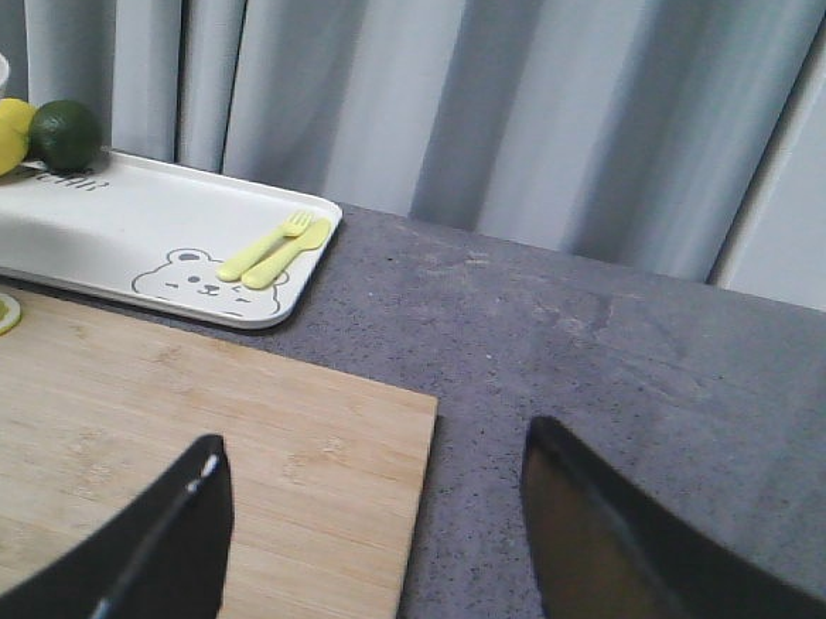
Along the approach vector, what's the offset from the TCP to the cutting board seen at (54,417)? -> 22.8 centimeters.
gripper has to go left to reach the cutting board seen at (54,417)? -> Yes.
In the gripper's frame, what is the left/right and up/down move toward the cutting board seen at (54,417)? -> 17.3 centimeters to the left, then 12.6 centimeters down.
